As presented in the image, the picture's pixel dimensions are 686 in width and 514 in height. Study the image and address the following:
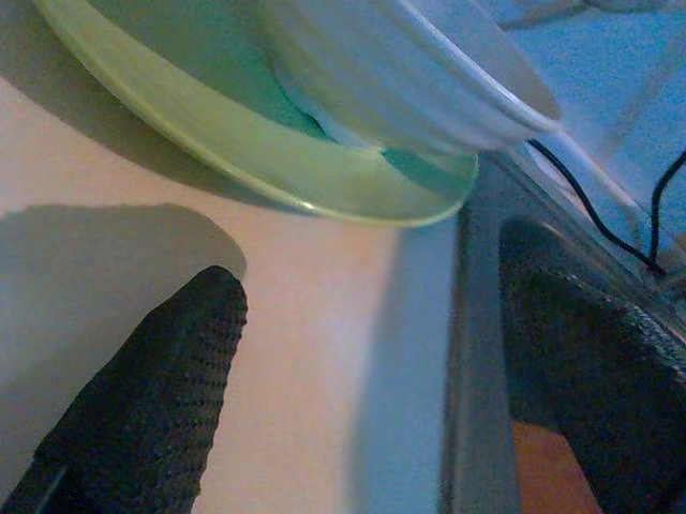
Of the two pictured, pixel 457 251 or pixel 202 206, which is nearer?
pixel 202 206

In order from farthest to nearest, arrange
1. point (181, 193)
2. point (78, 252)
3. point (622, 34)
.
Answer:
point (622, 34)
point (181, 193)
point (78, 252)

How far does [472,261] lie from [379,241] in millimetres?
64

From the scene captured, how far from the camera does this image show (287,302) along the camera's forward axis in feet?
0.41

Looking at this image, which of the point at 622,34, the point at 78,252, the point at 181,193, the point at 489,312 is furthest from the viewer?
the point at 622,34

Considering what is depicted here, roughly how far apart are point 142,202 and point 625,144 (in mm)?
412

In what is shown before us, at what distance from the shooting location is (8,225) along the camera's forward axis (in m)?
0.09

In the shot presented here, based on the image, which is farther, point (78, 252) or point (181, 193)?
point (181, 193)

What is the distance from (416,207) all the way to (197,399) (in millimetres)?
133

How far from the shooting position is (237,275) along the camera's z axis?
117 mm

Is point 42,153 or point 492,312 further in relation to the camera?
point 492,312

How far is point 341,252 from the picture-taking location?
5.93 inches

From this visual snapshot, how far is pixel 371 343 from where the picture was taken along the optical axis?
0.445 feet

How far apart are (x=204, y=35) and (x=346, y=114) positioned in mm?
59

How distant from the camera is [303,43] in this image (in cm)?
13.2

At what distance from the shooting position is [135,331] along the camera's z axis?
71mm

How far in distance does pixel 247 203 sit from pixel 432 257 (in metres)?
0.09

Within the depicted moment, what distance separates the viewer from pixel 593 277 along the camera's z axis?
328mm

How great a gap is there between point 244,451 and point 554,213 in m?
0.33

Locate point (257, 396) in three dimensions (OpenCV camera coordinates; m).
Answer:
(-0.021, 0.033, 0.102)

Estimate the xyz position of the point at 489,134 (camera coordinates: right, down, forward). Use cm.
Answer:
(4.5, -3.9, 13.7)

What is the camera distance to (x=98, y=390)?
0.06 metres

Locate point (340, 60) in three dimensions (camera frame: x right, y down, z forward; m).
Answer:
(-0.002, -0.059, 0.129)
